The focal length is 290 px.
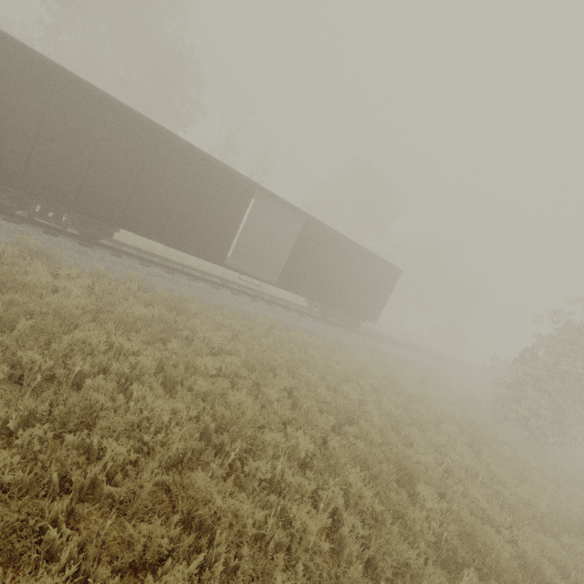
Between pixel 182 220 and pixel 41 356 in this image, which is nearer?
pixel 41 356

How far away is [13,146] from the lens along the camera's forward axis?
8.12m

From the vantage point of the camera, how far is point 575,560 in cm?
603

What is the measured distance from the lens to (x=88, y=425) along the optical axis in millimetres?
4297

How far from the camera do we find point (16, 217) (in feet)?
31.3

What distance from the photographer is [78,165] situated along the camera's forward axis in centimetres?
902

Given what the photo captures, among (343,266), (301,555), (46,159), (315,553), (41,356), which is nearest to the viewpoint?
(301,555)

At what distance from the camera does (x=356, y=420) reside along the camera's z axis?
26.5 ft

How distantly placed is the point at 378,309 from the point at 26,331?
53.7ft

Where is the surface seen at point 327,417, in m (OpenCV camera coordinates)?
(0.91, 3.25, 7.57)

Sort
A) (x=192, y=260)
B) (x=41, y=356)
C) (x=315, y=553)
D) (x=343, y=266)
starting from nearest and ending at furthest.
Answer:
(x=315, y=553) → (x=41, y=356) → (x=343, y=266) → (x=192, y=260)

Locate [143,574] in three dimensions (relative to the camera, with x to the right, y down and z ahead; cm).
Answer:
(-150, 285, 295)

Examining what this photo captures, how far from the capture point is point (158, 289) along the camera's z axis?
10414 mm

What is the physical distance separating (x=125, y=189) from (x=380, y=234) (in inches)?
1122

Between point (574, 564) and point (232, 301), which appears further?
point (232, 301)

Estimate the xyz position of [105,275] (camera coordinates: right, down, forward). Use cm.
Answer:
(-602, -54, 942)

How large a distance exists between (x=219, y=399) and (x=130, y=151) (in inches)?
337

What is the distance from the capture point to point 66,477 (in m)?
3.30

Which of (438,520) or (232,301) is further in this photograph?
(232,301)

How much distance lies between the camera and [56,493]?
10.4ft

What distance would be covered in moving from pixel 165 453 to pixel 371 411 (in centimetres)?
633
